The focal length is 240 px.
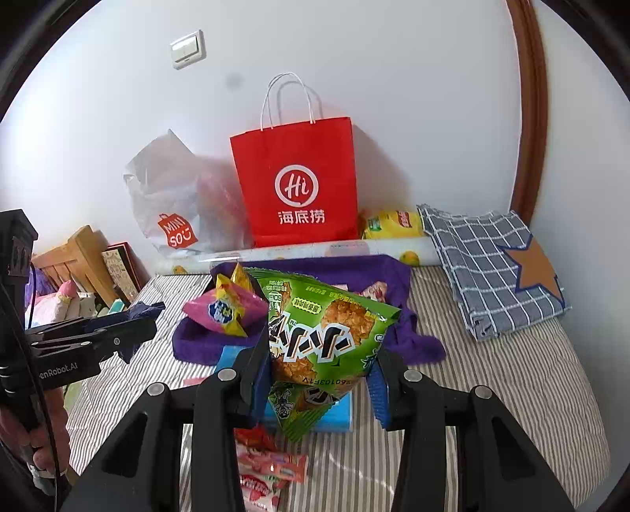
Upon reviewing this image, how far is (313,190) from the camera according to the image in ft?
1.436

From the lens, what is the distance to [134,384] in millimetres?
274

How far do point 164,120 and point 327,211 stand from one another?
48.1 cm

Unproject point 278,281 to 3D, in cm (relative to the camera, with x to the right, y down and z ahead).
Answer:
(-1.7, 0.5, 9.8)

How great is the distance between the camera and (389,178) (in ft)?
1.694

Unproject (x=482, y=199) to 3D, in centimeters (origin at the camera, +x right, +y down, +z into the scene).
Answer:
(42.5, -18.1, 51.3)

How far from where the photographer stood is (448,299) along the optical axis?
373 mm

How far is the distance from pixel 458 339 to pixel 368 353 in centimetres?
29.6

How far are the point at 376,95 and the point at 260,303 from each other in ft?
1.530

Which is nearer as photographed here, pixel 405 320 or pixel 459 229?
pixel 405 320

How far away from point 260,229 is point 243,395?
465mm

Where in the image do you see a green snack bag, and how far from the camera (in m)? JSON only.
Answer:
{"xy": [323, 335], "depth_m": 0.085}

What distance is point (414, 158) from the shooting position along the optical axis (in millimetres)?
481

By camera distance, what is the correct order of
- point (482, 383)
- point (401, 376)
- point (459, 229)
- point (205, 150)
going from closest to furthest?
point (401, 376) < point (482, 383) < point (459, 229) < point (205, 150)

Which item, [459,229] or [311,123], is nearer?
[311,123]

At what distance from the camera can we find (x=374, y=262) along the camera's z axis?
1.411ft

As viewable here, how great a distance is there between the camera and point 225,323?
32.1 centimetres

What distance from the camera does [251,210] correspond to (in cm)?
47.9
